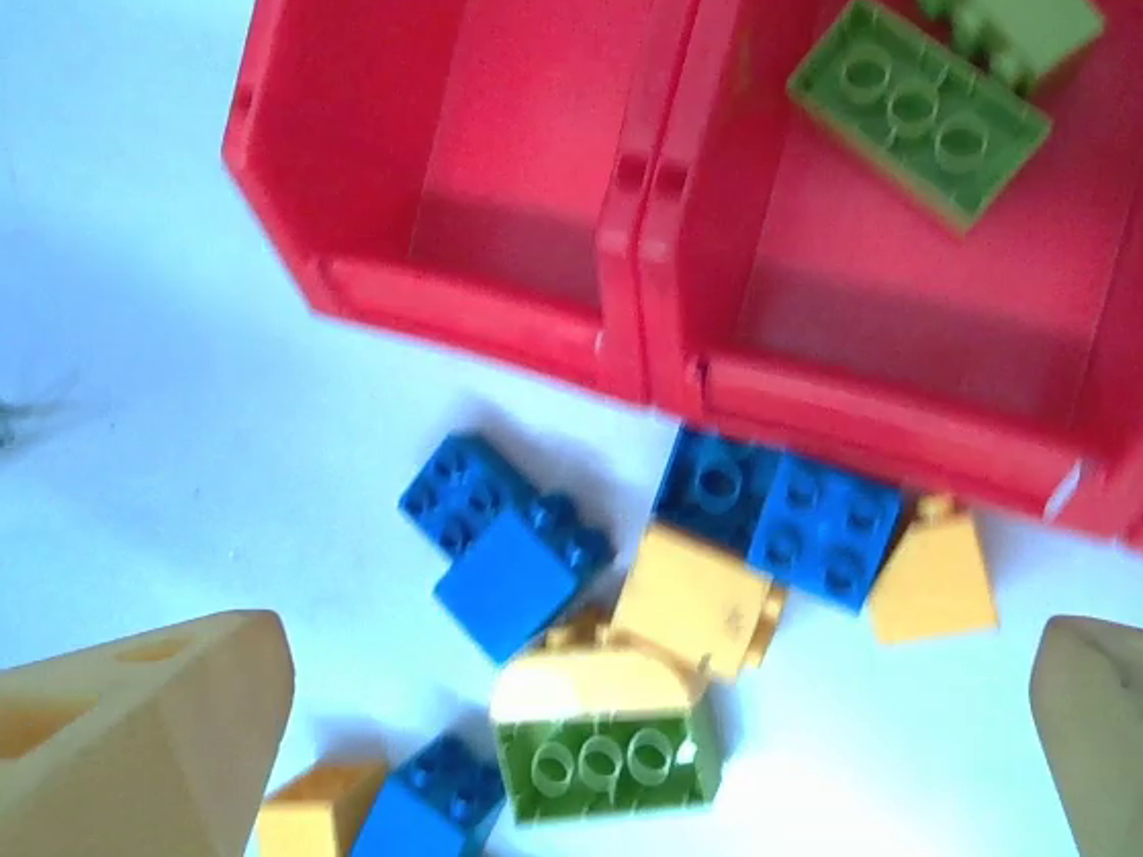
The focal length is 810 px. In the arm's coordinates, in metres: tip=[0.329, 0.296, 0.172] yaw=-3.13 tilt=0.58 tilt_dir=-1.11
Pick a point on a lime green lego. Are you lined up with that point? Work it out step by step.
Lime green lego: pixel (910, 105)
Going straight down, the gripper lands at: (786, 517)
Offset right in the image ≈ 0.033 m
Offset up in the image ≈ 0.111 m
Image right, in the arm's axes = (cos(yaw), sin(yaw)) = (cos(-3.13), sin(-3.13)) = (-1.000, -0.012)
Image up, in the arm's axes = (-sin(yaw), cos(yaw)) = (0.012, -1.000)
Move = offset right · image right + offset up · image up = 0.033 · (-1.000, -0.012) + 0.111 · (0.012, -1.000) = (-0.032, -0.111) m
Goal = tip + move = (0.329, 0.296) + (-0.032, -0.111) = (0.297, 0.185) m
Length of the move = √((-0.032)² + (-0.111)²) = 0.116 m
Lined up (within 0.02 m)? 0.116 ≥ 0.02, so no
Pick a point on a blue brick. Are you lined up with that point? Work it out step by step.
Blue brick: pixel (829, 520)
Going straight down, the gripper lands at: (786, 517)
Offset right in the image ≈ 0.011 m
Offset up in the image ≈ 0.000 m
Image right, in the arm's axes = (cos(yaw), sin(yaw)) = (cos(-3.13), sin(-3.13)) = (-1.000, -0.012)
Image up, in the arm's axes = (-sin(yaw), cos(yaw)) = (0.012, -1.000)
Move = offset right · image right + offset up · image up = 0.011 · (-1.000, -0.012) + 0.000 · (0.012, -1.000) = (-0.011, 0.000) m
Goal = tip + move = (0.329, 0.296) + (-0.011, 0.000) = (0.318, 0.296) m
Length of the move = √((-0.011)² + 0.000²) = 0.011 m
Lined up (within 0.02 m)? 0.011 < 0.02, so yes
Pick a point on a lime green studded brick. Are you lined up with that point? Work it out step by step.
Lime green studded brick: pixel (587, 765)
Going straight down, the gripper lands at: (786, 517)
Offset right in the image ≈ -0.062 m
Offset up in the image ≈ -0.079 m
Image right, in the arm's axes = (cos(yaw), sin(yaw)) = (cos(-3.13), sin(-3.13)) = (-1.000, -0.012)
Image up, in the arm's axes = (-sin(yaw), cos(yaw)) = (0.012, -1.000)
Move = offset right · image right + offset up · image up = -0.062 · (-1.000, -0.012) + (-0.079) · (0.012, -1.000) = (0.061, 0.080) m
Goal = tip + move = (0.329, 0.296) + (0.061, 0.080) = (0.390, 0.376) m
Length of the move = √(0.061² + 0.080²) = 0.101 m
Lined up (within 0.02 m)? 0.101 ≥ 0.02, so no
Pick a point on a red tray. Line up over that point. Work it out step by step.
Red tray: pixel (1037, 365)
Going straight down, the gripper lands at: (786, 517)
Offset right in the image ≈ 0.066 m
Offset up in the image ≈ 0.040 m
Image right, in the arm's axes = (cos(yaw), sin(yaw)) = (cos(-3.13), sin(-3.13)) = (-1.000, -0.012)
Image up, in the arm's axes = (-sin(yaw), cos(yaw)) = (0.012, -1.000)
Move = offset right · image right + offset up · image up = 0.066 · (-1.000, -0.012) + 0.040 · (0.012, -1.000) = (-0.066, -0.041) m
Goal = tip + move = (0.329, 0.296) + (-0.066, -0.041) = (0.263, 0.255) m
Length of the move = √((-0.066)² + (-0.041)²) = 0.078 m
Already lined up (within 0.02 m)? 0.078 ≥ 0.02, so no
